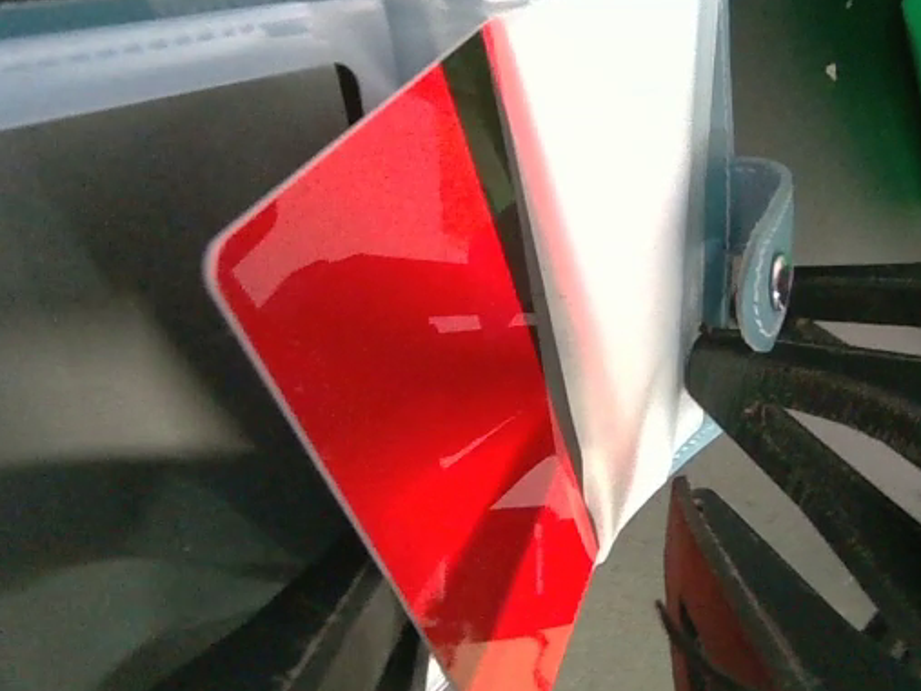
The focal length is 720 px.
Q: Is the red-and-white credit card at (400, 380) left or right of the gripper, and by how much (m)? Digits only. Positive means right.
A: -0.016
Q: I'd like the distance from the camera to the red-and-white credit card at (400, 380). Use m. Digits only.
A: 0.074
Q: Vertically, in the tool's frame, how far is it from the tool tip's line to the red-and-white credit card at (400, 380) (m)? Digits only. Count up as positive.
A: 0.029
